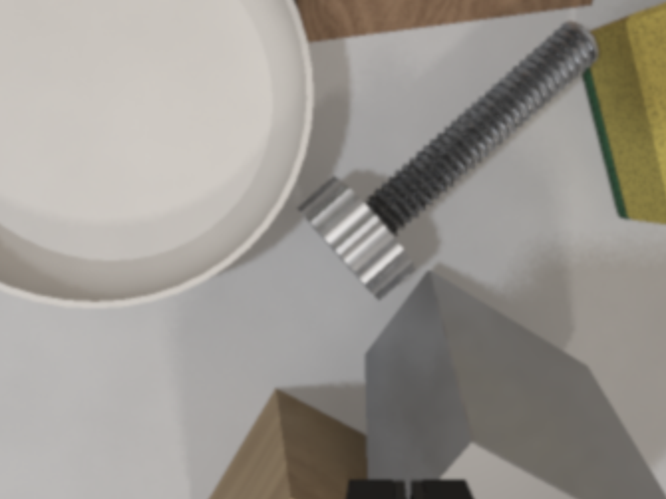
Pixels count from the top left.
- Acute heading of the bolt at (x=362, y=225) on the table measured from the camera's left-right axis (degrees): 41
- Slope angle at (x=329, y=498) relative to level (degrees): 90
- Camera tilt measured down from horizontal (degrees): 80
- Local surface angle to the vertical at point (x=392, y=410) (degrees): 0
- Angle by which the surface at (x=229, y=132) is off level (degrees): 0
